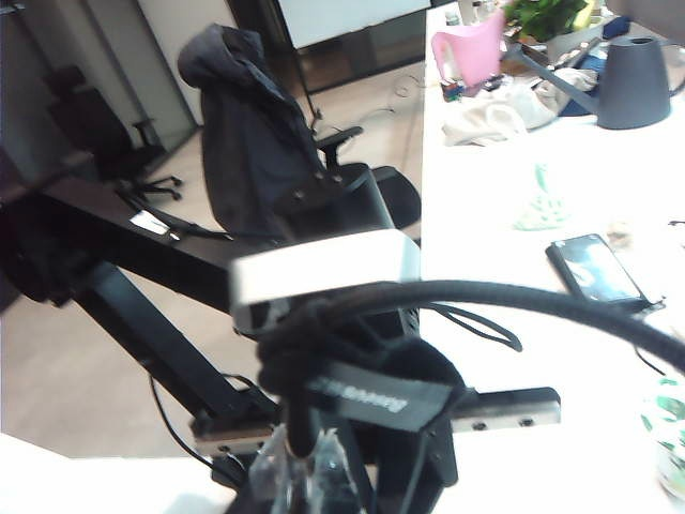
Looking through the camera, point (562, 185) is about 82.5 cm away.
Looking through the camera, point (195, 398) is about 49.1 cm away.
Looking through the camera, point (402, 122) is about 375.2 cm away.
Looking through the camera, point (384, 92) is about 456.2 cm away.
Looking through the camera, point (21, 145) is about 339.9 cm away.
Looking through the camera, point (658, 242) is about 73.3 cm away.
